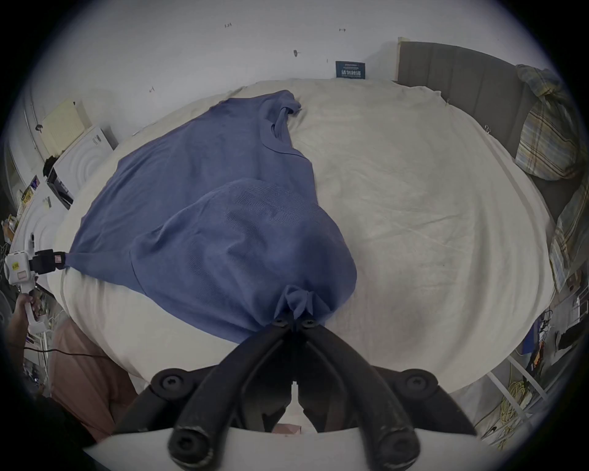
Tell me how far into the scene pixel (221, 146) sits, measured from the camera. Measure in centimetres. Round it.
25cm
depth from camera for pixel (428, 179)
Measure in centimetres. Round it.
17cm
I want to know how far pixel (347, 242) is from the camera. Measure in centimetres. Round it.
14cm
